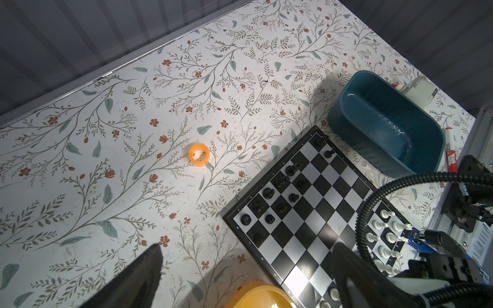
Would turning the camera to the left make the white pawn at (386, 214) drift toward the edge of the frame?
a) yes
b) no
=> a
Sharing only one half of the picture, left or right, which half would mostly leave out the white pawn?
a) right
b) left
=> b
